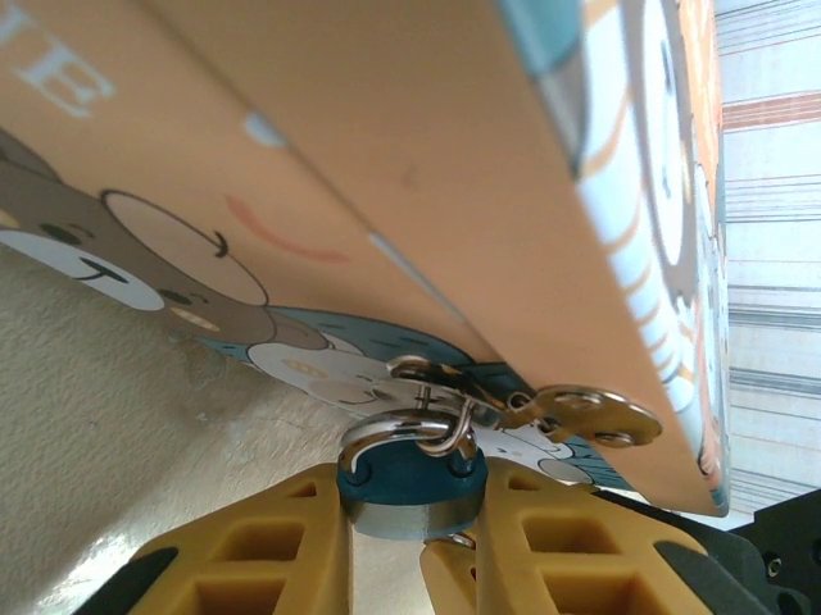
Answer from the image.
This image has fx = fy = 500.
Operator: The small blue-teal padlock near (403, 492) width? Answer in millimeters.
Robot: 25 millimeters
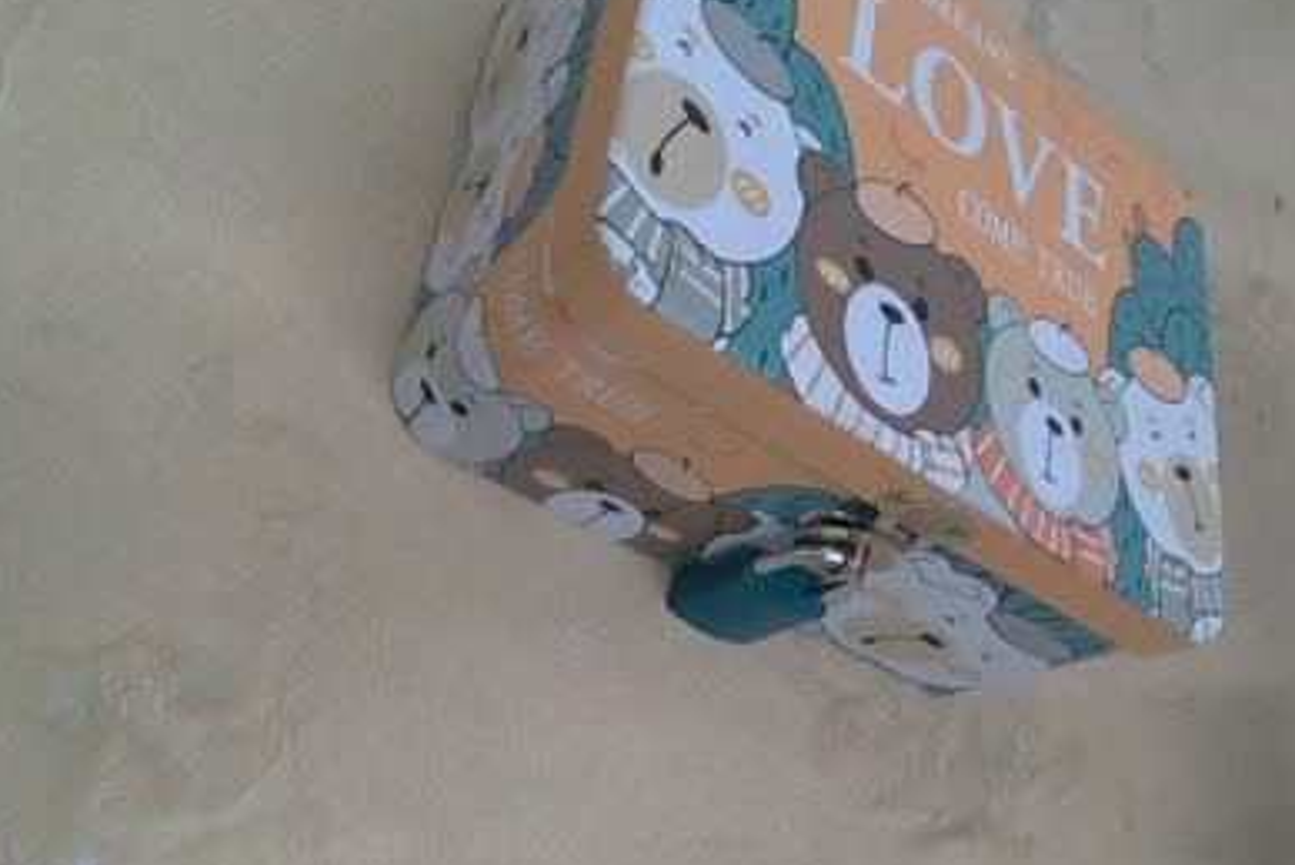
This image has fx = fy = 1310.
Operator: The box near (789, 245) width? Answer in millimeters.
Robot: 186 millimeters
